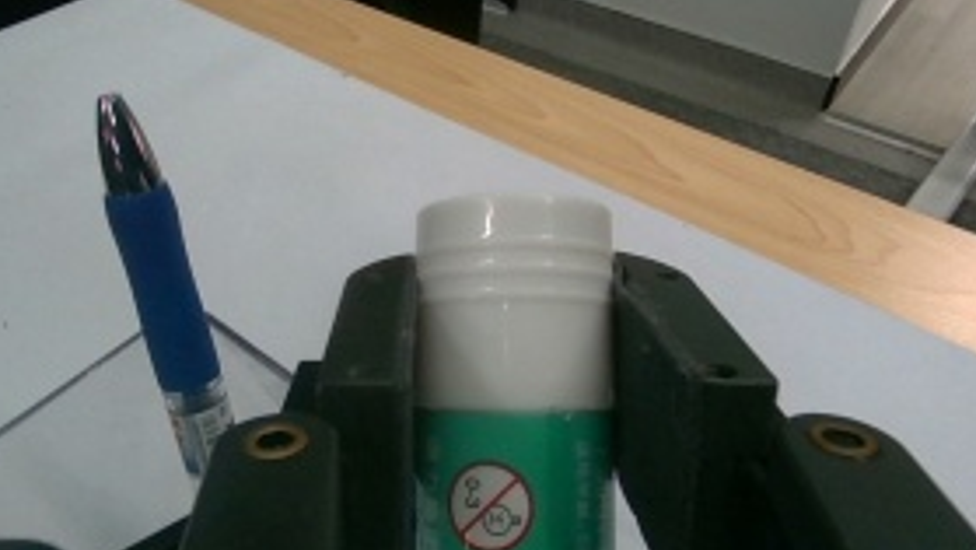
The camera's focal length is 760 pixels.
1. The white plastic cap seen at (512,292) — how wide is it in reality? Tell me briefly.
roughly 2.7 centimetres
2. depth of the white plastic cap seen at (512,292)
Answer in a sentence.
It's about 10.6 centimetres away.
